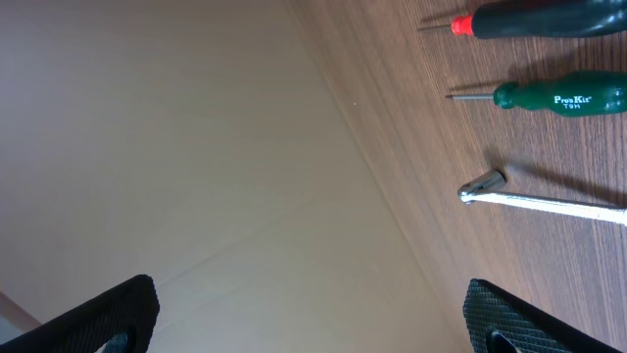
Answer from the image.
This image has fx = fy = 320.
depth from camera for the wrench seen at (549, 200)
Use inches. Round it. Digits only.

8

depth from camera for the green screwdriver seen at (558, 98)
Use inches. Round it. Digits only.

6

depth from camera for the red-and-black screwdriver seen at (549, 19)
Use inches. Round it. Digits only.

5

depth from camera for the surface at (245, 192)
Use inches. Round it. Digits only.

24

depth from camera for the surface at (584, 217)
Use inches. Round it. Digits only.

7

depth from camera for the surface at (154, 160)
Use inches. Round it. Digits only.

22

